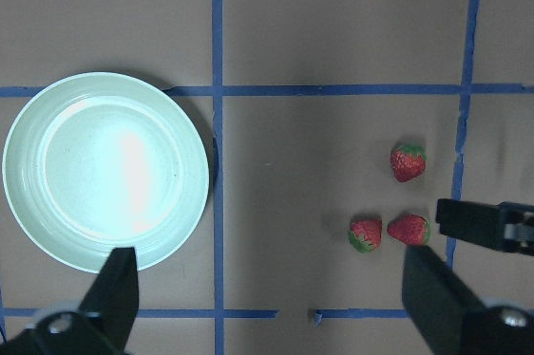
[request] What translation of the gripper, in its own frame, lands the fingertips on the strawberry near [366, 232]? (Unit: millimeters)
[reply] 106mm right, 92mm down, 254mm forward
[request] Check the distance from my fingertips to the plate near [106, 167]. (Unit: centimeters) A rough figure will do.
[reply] 31cm
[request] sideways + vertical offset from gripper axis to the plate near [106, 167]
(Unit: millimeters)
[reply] 146mm left, 35mm down
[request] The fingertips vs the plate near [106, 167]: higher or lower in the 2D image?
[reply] Lower
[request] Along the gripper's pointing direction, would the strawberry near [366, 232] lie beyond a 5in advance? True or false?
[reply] True
